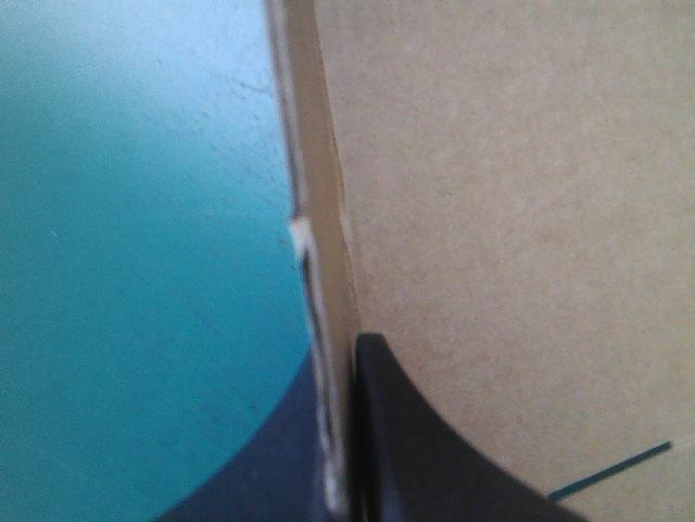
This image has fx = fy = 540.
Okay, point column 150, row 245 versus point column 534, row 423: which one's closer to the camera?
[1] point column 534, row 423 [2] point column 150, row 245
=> 1
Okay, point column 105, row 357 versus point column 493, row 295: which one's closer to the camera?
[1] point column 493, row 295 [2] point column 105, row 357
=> 1
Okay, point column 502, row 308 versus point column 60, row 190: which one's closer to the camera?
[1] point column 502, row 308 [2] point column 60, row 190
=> 1
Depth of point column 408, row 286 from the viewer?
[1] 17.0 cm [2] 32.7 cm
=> 2
